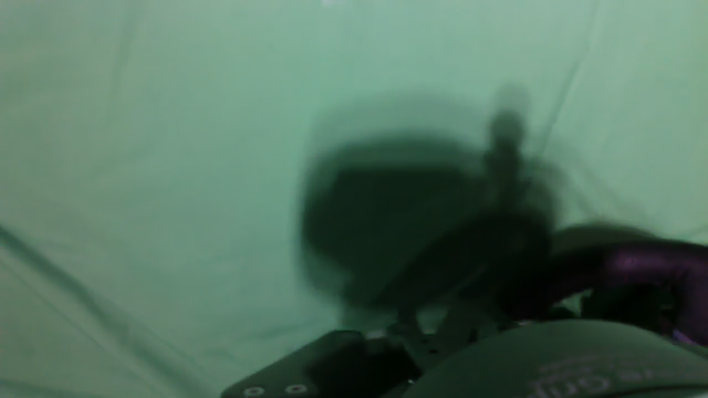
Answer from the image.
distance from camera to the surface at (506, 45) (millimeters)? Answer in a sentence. Measured from the camera, the surface at (506, 45) is 388 mm away.
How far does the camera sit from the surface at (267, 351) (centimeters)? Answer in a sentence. The surface at (267, 351) lies at roughly 46.0 cm from the camera.
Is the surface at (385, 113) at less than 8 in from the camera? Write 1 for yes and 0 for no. 0
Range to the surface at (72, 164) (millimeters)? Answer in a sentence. The depth of the surface at (72, 164) is 415 mm.
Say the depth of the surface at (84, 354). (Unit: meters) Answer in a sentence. The camera is separated from the surface at (84, 354) by 0.462 m.
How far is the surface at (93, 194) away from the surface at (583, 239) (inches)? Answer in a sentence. The segment joining the surface at (93, 194) and the surface at (583, 239) has a length of 16.4 in.
